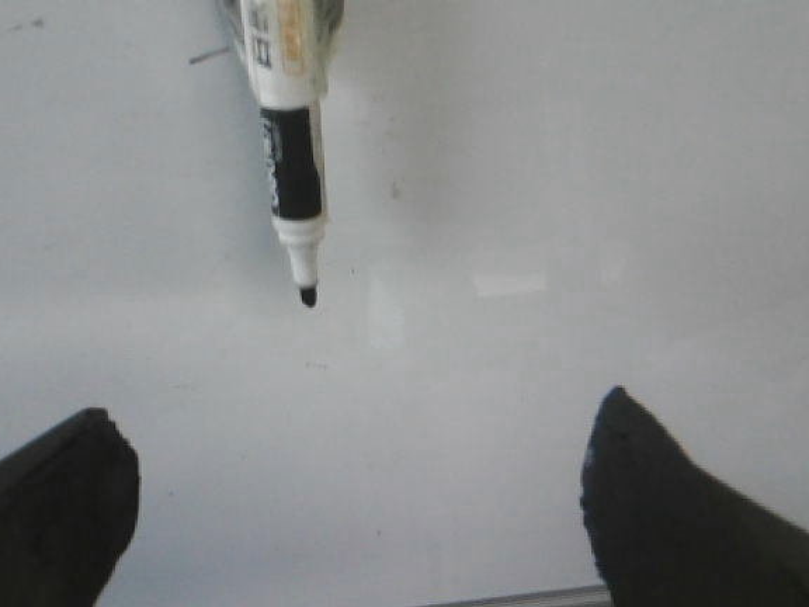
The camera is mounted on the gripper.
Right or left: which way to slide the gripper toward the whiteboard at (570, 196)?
Right
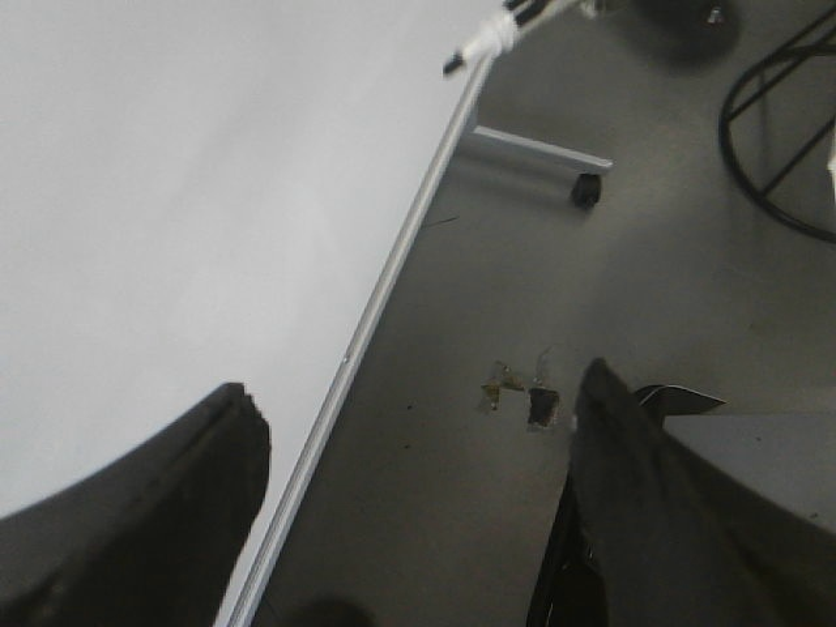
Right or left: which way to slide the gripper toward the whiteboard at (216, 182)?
Left
